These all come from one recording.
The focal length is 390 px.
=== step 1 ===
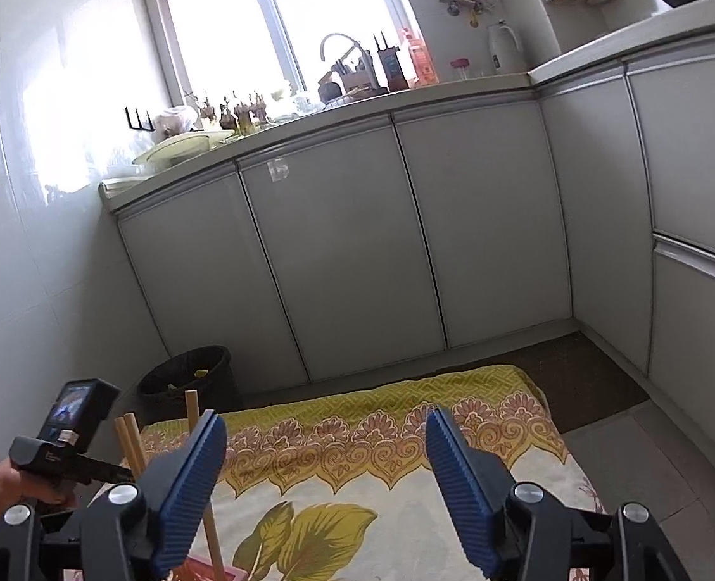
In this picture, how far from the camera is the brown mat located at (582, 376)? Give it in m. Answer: Approximately 0.895 meters.
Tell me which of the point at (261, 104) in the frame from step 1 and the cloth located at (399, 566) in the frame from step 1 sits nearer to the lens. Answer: The cloth located at (399, 566) in the frame from step 1.
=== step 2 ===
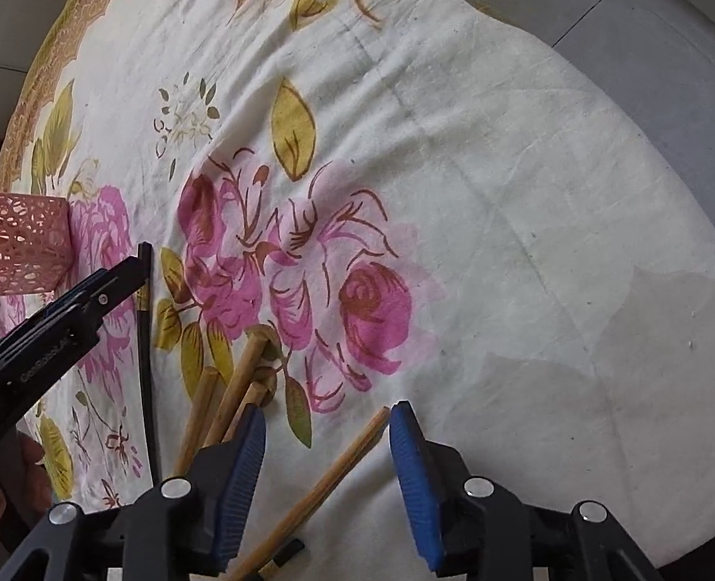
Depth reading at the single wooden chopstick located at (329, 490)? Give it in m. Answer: Approximately 0.156 meters.
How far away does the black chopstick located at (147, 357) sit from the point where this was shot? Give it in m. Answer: Approximately 0.214 meters.
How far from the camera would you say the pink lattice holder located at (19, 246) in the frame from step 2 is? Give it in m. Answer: Approximately 0.223 meters.
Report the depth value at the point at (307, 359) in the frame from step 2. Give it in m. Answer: Approximately 0.162 meters.
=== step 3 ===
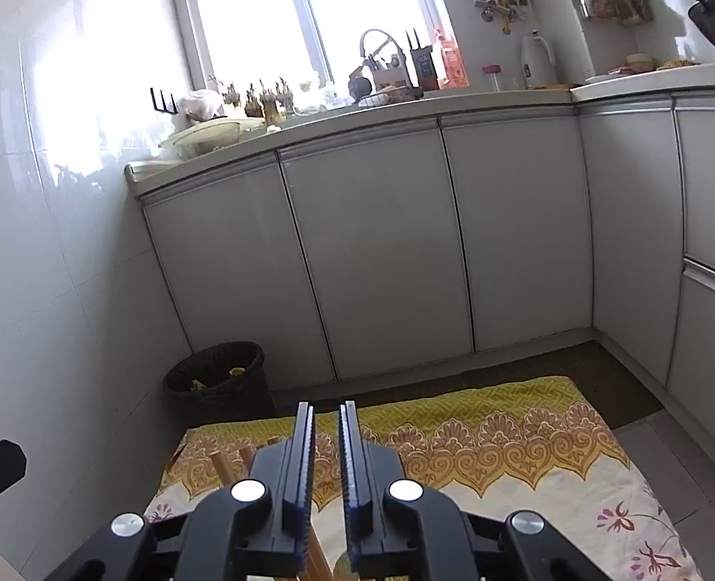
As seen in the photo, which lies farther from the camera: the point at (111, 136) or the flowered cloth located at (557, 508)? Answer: The point at (111, 136).
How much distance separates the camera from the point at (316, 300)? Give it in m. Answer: Approximately 1.018 meters.
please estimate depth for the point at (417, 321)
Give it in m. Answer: Approximately 1.044 meters.
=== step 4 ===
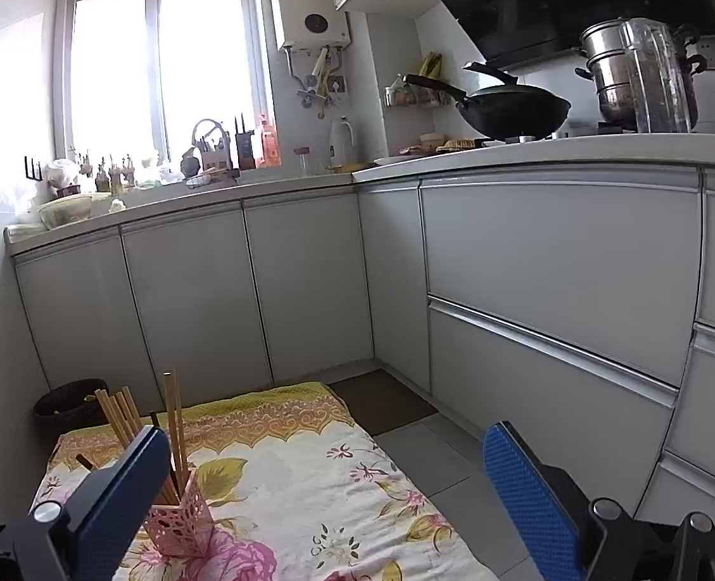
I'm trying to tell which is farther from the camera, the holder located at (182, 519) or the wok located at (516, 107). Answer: The wok.
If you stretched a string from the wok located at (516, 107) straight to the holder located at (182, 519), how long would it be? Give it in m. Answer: Approximately 1.086 meters.
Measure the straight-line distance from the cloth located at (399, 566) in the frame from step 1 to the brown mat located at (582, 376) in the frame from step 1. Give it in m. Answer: Approximately 0.839 meters.
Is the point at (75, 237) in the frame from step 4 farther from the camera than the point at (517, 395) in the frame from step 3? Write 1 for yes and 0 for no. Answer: 1
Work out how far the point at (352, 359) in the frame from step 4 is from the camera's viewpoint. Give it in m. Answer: Approximately 1.474 meters.
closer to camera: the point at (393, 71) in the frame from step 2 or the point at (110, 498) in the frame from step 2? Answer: The point at (393, 71) in the frame from step 2.
